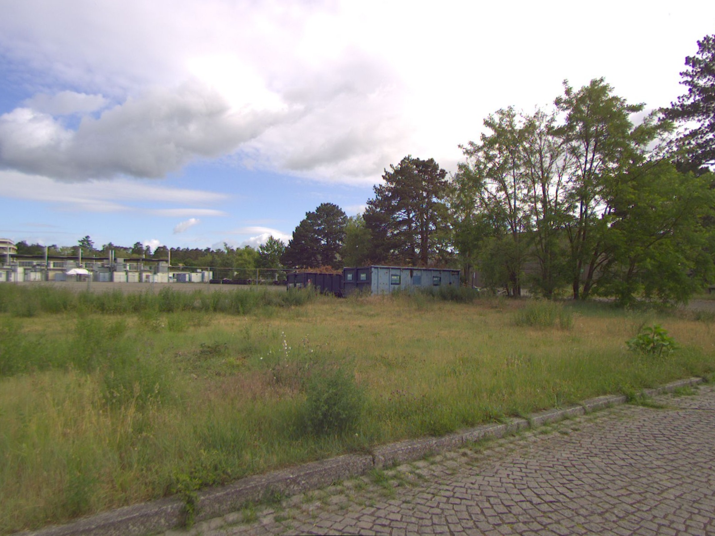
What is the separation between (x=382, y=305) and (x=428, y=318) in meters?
3.89

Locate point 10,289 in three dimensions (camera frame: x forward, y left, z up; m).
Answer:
(15.72, 12.85, -0.75)

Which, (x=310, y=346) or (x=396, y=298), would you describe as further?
(x=396, y=298)

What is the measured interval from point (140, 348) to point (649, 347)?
30.2 ft

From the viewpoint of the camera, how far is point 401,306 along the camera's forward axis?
58.1 ft

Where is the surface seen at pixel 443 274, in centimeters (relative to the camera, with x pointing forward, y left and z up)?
(2507, -483, -36)

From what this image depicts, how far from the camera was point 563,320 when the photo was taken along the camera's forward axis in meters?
13.0

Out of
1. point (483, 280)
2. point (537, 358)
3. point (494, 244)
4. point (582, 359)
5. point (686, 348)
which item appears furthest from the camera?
point (483, 280)

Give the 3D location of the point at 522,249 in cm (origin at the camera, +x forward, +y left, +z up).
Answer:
(2180, -799, 85)

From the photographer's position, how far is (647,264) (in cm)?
1660

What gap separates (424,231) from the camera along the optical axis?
6914cm

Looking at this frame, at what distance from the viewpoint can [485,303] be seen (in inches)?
749

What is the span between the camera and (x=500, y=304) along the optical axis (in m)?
18.8

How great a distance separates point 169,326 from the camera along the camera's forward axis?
422 inches

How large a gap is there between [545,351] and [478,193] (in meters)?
15.4

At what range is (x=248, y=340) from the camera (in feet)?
29.0

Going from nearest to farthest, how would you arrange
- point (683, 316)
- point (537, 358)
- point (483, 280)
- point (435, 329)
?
point (537, 358)
point (435, 329)
point (683, 316)
point (483, 280)

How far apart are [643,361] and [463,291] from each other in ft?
47.6

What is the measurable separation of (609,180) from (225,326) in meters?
18.7

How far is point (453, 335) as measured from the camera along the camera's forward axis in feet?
35.9

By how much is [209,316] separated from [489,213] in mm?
13807

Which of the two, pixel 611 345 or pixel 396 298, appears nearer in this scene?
pixel 611 345

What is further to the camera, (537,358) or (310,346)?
(310,346)
